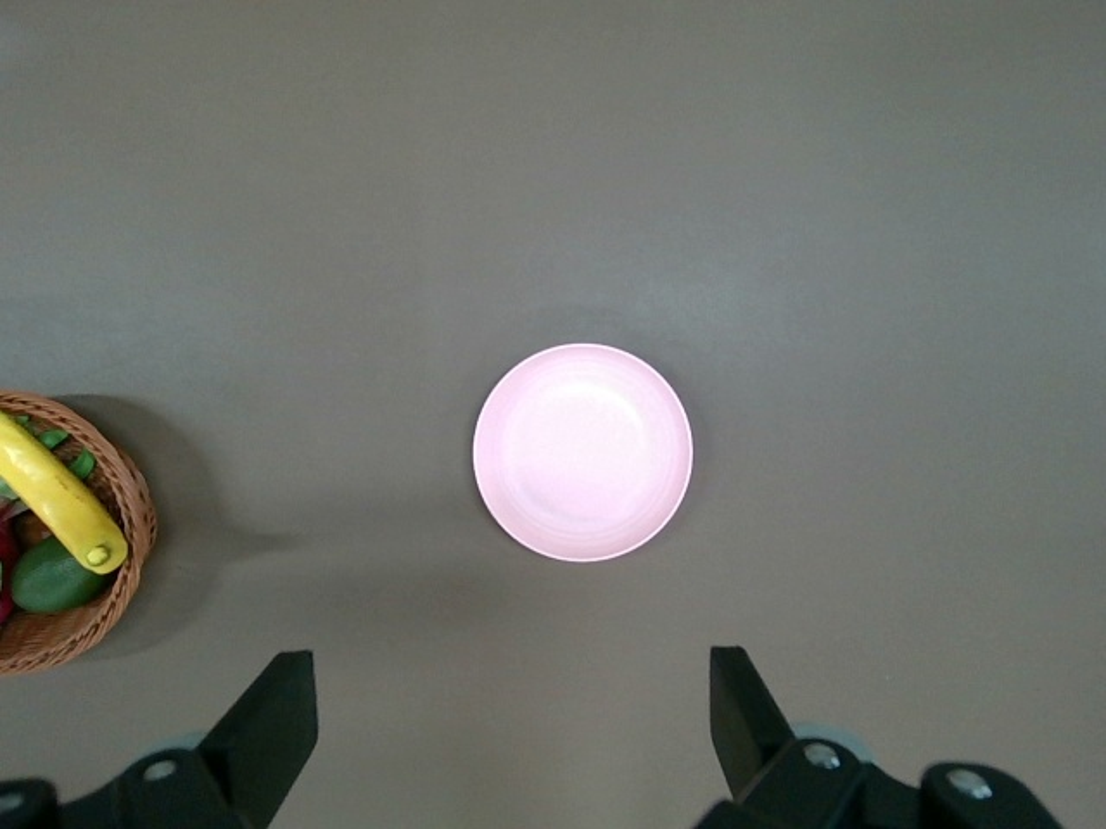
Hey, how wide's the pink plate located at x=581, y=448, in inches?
8 in
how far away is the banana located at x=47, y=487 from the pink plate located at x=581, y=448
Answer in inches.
17 in
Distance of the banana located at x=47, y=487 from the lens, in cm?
53 cm
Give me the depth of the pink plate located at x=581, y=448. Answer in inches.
24 in
